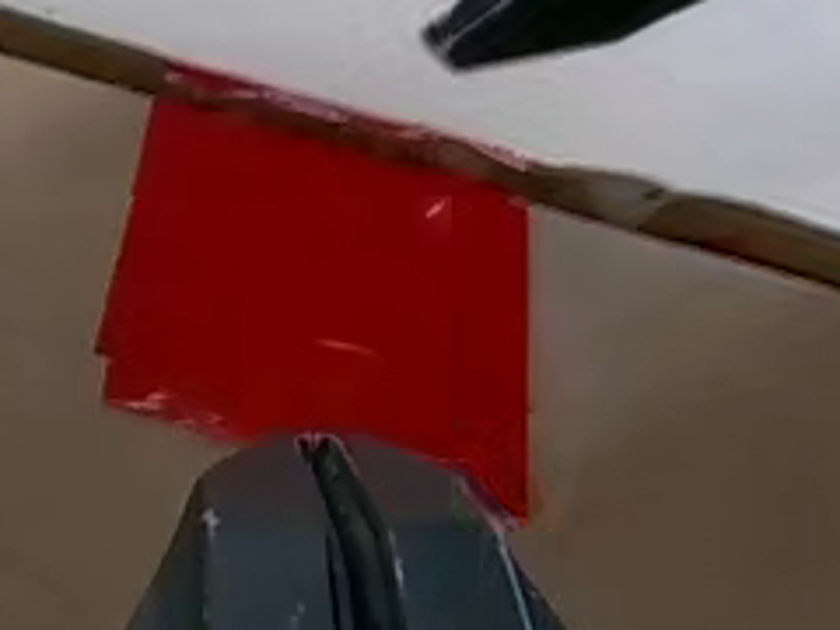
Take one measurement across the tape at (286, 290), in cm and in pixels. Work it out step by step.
Real size: about 4.1 cm
Opposite edges: (121, 246), (526, 356)
Size in the image = sqrt((526 - 121)^2 + (356 - 246)^2) = 420 px
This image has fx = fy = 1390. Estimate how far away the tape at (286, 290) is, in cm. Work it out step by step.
Depth = focal length * real size / size in the image = 1390 * 4.1 / 420 = 13.6 cm
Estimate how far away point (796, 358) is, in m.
0.143
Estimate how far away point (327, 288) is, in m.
0.136
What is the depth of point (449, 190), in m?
0.144
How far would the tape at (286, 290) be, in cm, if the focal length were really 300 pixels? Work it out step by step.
Depth = focal length * real size / size in the image = 300 * 4.1 / 420 = 2.9 cm
